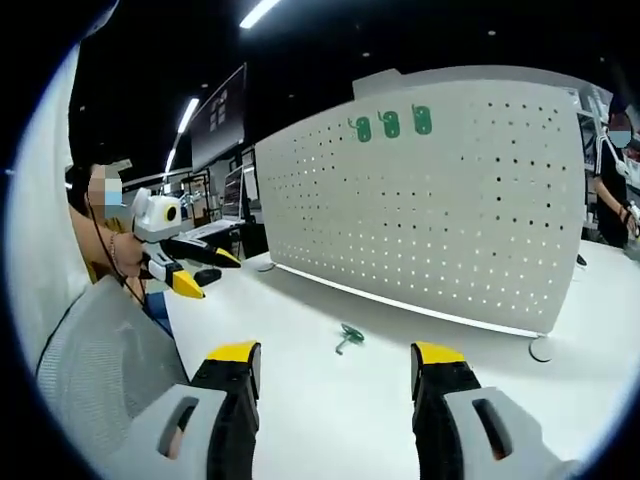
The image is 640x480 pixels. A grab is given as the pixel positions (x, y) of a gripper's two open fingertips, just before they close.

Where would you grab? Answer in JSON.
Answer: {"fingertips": [[344, 353], [356, 327]]}

